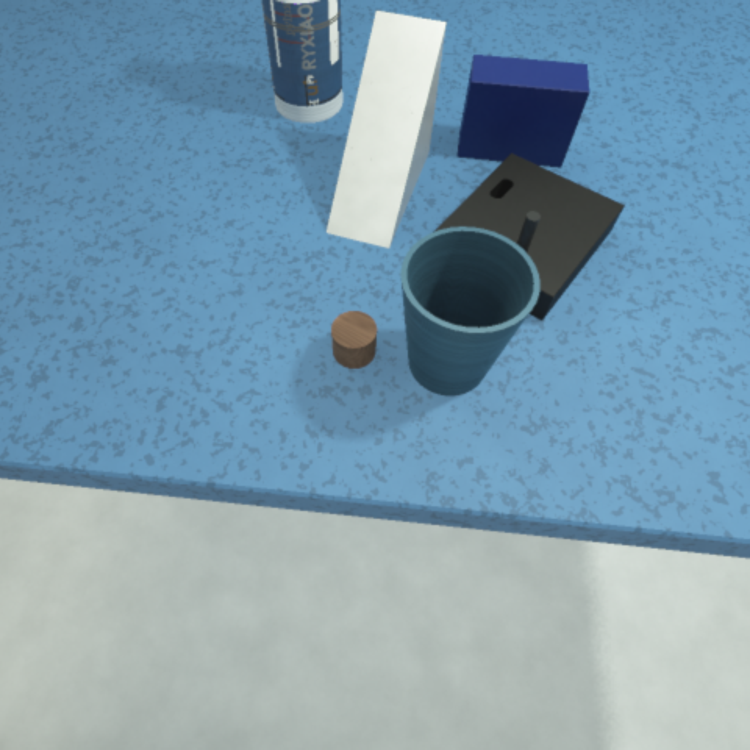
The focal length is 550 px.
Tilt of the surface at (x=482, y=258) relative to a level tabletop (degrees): 82
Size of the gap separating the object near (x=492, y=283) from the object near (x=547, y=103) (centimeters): 16.4
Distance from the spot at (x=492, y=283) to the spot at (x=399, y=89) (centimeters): 16.6
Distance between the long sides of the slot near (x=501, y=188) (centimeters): 1.0
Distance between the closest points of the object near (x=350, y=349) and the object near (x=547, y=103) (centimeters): 19.1
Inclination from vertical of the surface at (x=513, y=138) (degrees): 0
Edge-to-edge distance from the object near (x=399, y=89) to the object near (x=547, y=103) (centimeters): 2.3
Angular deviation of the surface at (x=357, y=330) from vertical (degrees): 90
